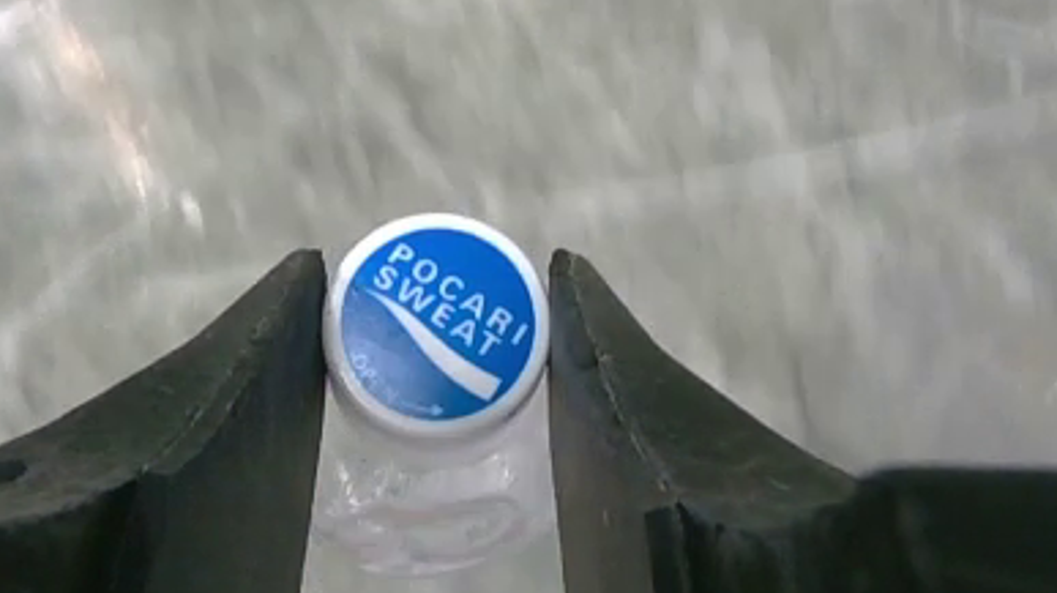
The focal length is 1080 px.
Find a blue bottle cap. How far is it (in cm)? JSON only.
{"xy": [438, 315], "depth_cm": 13.1}
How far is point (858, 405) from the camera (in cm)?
35.7
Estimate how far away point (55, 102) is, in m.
0.36
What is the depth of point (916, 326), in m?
0.36
